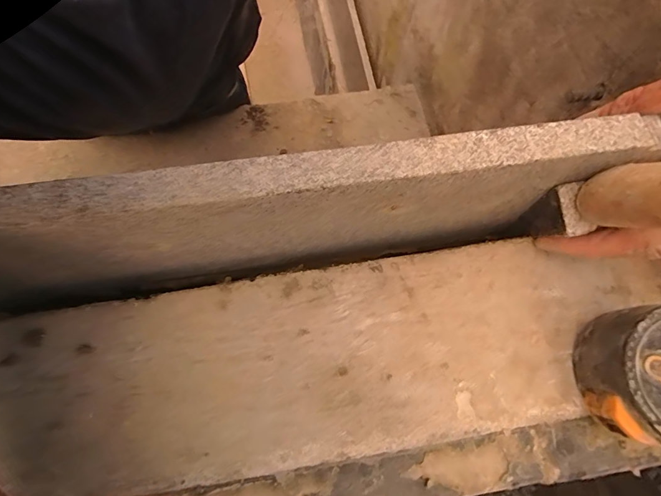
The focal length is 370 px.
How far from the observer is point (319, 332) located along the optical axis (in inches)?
8.37

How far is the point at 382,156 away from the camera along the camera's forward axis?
162 millimetres

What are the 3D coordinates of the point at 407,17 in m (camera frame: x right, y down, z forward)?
(0.158, -0.481, 0.790)

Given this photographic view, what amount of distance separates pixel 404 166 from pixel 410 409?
13.0cm

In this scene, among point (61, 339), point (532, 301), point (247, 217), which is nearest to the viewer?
point (247, 217)

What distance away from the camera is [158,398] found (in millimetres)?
193

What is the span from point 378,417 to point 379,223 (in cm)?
10.5

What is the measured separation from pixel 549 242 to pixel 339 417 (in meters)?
0.155

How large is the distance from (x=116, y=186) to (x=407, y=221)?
0.150 m

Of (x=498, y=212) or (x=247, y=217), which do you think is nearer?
(x=247, y=217)

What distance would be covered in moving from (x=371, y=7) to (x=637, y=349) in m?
1.098

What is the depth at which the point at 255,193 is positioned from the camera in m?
0.150

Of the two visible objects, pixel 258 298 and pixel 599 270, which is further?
pixel 599 270

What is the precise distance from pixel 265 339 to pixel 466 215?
5.39 inches

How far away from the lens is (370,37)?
106.6 centimetres

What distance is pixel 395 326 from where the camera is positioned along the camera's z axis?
0.714 ft

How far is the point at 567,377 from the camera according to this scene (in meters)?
0.218

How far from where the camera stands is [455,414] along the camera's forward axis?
0.206 meters

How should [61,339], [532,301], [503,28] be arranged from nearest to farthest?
[61,339] < [532,301] < [503,28]

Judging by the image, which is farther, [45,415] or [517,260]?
[517,260]

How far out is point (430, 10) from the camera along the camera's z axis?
695 millimetres

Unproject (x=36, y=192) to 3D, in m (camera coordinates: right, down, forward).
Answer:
(-0.116, -0.022, 0.139)

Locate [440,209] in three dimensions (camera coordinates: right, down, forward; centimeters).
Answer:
(5.8, -2.1, 20.5)
